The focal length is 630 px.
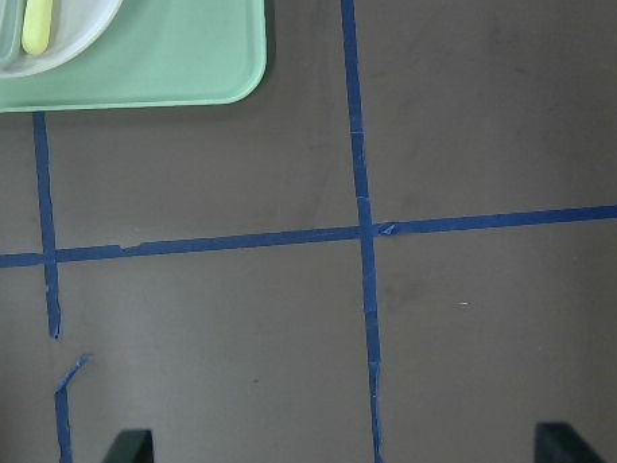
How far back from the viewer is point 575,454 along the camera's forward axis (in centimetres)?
13.0

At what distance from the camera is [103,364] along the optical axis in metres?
0.48

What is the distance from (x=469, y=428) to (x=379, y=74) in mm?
285

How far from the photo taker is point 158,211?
479mm

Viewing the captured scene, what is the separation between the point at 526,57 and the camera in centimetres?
48.6

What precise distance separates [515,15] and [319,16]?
5.96 inches

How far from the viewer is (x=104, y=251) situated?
0.48 meters

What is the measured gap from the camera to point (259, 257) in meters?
0.48

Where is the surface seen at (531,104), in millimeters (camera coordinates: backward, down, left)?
(-487, -99, -173)

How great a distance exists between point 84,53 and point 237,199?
0.16 m

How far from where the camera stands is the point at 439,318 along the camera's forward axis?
0.49 meters

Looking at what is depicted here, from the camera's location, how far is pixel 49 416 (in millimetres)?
482

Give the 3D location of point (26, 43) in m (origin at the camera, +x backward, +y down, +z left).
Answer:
(-0.458, -0.140, 0.211)

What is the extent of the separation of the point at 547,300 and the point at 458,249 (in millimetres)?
81

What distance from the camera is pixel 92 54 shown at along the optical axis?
1.548ft

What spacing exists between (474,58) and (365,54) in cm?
8.5

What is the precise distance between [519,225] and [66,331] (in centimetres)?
36.0

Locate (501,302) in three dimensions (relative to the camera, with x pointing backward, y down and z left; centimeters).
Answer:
(-49.3, 5.5, -15.1)
